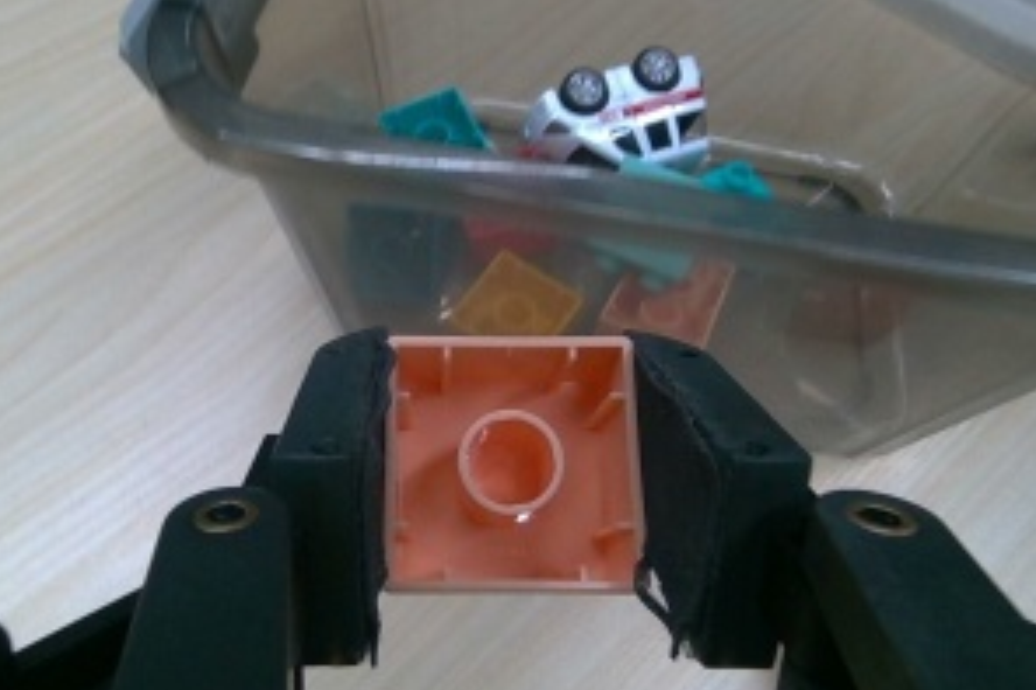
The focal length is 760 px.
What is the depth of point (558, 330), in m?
0.20
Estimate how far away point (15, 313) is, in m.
0.28
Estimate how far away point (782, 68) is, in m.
0.33
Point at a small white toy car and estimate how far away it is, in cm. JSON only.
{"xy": [624, 113], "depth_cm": 25.8}
